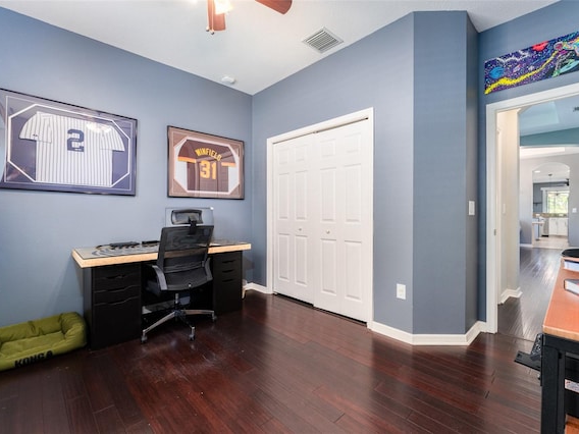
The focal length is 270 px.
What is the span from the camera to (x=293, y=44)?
9.22 ft

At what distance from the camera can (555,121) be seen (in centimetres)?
468

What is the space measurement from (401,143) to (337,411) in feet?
6.88

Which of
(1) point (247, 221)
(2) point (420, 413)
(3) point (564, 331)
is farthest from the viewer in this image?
(1) point (247, 221)

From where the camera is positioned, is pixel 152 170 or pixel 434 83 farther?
pixel 152 170

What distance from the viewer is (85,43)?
2.76 meters

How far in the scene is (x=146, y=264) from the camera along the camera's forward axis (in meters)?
2.82

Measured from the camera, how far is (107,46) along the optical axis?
289cm

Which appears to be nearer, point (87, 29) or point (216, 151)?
point (87, 29)

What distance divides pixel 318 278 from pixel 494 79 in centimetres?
265

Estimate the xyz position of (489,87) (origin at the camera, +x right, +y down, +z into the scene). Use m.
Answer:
(1.87, -1.21, 2.44)

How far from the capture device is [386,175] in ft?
8.25

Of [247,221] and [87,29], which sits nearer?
[87,29]

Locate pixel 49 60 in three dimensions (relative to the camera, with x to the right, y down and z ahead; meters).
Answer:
(-2.17, -1.42, 2.60)

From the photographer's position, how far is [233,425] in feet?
4.87

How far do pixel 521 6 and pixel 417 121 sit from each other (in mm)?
1207

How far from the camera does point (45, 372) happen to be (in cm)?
202

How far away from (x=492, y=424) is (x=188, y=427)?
1.62 meters

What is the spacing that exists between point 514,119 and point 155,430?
4.74m

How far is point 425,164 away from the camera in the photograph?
2.31 m

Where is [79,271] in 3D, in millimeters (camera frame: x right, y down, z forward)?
(-2012, 525, 2735)

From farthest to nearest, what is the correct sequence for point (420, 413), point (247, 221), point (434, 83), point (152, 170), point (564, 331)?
point (247, 221), point (152, 170), point (434, 83), point (420, 413), point (564, 331)

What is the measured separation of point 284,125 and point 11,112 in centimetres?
256
